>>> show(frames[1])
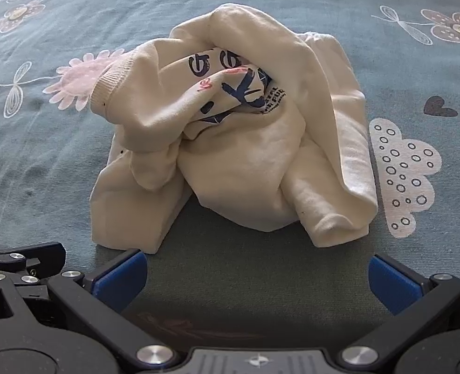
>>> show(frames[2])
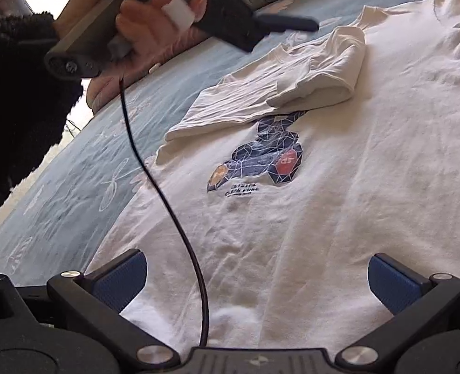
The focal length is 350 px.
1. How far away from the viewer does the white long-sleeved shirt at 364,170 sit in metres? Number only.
0.23
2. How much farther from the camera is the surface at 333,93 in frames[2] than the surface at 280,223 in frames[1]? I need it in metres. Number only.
0.06
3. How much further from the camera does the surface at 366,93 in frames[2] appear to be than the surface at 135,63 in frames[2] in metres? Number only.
0.07
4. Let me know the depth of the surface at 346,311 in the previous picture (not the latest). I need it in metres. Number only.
0.23
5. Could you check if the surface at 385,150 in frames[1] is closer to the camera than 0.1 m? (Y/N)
N
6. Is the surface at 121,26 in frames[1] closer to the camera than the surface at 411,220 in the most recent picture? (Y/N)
N
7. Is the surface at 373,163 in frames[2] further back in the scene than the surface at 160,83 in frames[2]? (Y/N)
N
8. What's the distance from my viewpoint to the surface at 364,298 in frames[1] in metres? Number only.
0.24
